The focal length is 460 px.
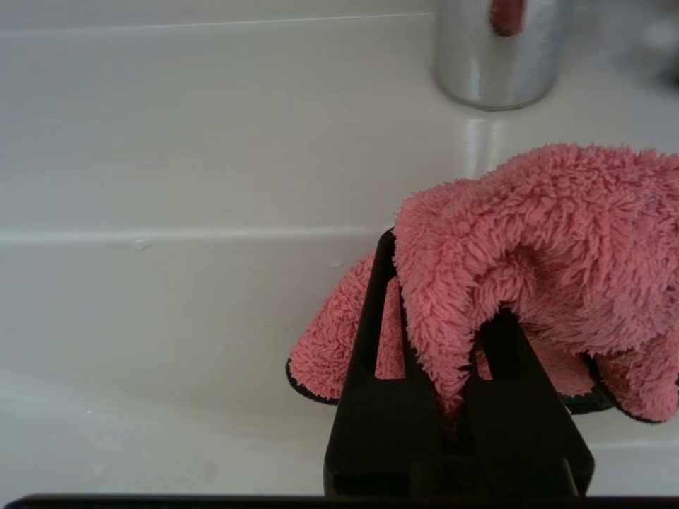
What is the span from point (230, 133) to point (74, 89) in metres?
0.111

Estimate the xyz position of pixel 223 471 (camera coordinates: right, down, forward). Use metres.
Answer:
(-0.054, 0.102, 0.218)

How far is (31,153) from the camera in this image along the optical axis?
0.252 metres

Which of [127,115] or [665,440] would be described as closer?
[665,440]

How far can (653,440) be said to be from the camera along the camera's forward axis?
181 millimetres

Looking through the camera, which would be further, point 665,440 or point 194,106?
point 194,106

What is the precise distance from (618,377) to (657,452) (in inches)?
4.18

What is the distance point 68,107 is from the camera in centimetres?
26.8

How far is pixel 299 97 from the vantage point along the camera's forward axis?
0.789 feet

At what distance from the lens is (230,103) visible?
24.6 cm

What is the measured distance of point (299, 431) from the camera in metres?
0.223

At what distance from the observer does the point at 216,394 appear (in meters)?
0.231

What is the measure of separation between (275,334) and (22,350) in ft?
0.427

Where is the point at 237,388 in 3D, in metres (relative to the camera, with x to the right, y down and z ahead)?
(-0.050, 0.066, 0.230)

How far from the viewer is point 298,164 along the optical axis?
8.45 inches

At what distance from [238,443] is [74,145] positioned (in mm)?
173

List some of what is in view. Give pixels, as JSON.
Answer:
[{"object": "towel", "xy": [567, 240]}]
